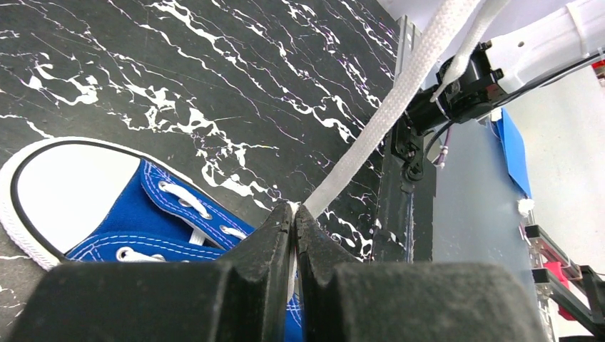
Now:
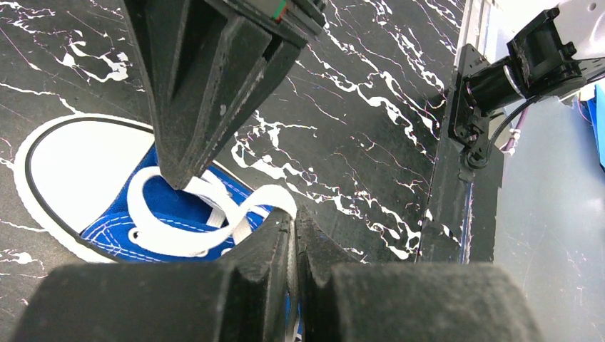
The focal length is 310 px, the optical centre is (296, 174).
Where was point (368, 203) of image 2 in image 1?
[326, 215]
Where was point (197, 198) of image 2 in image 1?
[178, 219]
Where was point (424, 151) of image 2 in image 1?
[371, 167]
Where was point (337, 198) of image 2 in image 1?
hidden
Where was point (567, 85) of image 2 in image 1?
[479, 108]
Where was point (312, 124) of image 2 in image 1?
[275, 144]
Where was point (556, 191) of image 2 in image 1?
[477, 198]
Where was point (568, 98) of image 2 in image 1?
[483, 119]
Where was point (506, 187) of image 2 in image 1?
[439, 197]
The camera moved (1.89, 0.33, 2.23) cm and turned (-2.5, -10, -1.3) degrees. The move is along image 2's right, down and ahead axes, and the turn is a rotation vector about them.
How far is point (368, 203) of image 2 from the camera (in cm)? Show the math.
Same point in image 1: (326, 215)
Lens distortion: small
With the camera's turn undone = (326, 215) rotated by (2.5, 10, 1.3) degrees = (381, 204)
Disparity in x = 381 - 368 = 13 px
Pixels from centre = 381 - 296 = 85 px
Depth = (focal length * move right - pixels from centre * move ahead) / disparity = (310 * 1.89 - 85 * 2.23) / 13 = (585.9 - 189.55) / 13 = 396.35 / 13 = 30.5 cm
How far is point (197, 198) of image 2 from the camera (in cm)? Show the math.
Same point in image 1: (178, 219)
Lens distortion: small
With the camera's turn undone = (178, 219) rotated by (2.5, 10, 1.3) degrees = (236, 201)
Disparity in x = 236 - 197 = 39 px
Pixels from centre = 236 - 296 = -60 px
Depth = (focal length * move right - pixels from centre * move ahead) / disparity = (310 * 1.89 - (-60) * 2.23) / 39 = (585.9 - (-133.8)) / 39 = 719.7 / 39 = 18.5 cm
